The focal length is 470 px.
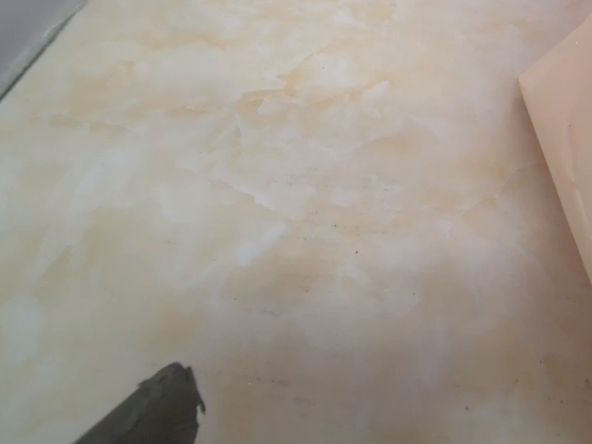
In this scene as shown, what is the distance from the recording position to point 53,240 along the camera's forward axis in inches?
8.94

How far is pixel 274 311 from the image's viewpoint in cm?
19.3

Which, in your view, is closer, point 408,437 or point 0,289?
point 408,437

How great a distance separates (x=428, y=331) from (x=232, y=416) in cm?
7.1

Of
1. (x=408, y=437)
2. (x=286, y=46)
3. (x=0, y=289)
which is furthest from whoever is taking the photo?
(x=286, y=46)

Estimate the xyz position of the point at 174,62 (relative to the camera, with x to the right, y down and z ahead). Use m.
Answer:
(-0.067, -0.085, 0.276)

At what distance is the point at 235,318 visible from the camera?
194 millimetres

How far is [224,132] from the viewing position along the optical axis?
243 millimetres

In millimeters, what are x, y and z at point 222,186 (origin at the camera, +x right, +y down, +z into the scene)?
(-31, -17, 226)

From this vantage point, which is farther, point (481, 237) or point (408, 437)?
point (481, 237)

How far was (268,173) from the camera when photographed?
0.23m

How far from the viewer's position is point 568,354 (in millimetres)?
162

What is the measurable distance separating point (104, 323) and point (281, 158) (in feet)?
0.29

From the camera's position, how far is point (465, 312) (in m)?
0.18

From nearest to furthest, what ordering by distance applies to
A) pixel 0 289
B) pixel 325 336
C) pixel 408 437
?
pixel 408 437, pixel 325 336, pixel 0 289

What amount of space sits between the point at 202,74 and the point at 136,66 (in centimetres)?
3.9

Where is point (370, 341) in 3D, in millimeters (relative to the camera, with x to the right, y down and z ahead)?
(29, 40, 180)

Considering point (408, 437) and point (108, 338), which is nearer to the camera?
point (408, 437)

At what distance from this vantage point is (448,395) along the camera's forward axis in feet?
0.54

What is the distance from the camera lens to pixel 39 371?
199 millimetres

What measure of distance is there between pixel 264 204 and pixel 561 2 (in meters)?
0.23

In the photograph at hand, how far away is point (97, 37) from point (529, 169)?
0.26m

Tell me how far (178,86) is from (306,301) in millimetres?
138
